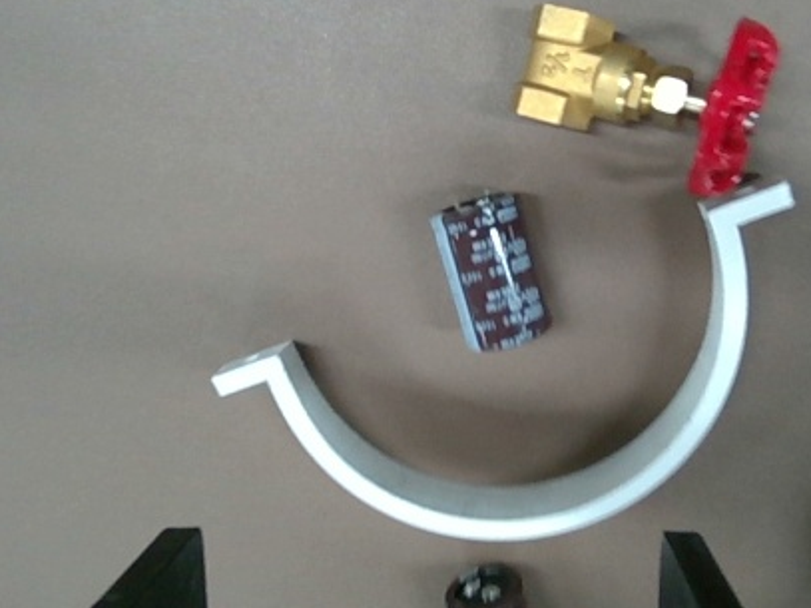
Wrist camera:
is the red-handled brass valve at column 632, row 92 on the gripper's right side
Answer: yes
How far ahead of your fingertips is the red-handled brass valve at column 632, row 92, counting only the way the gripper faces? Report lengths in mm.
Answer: About 74 mm along the axis.
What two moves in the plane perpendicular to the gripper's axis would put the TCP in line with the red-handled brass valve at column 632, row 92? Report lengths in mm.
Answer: It's 55 mm right and 112 mm up in the gripper's frame.
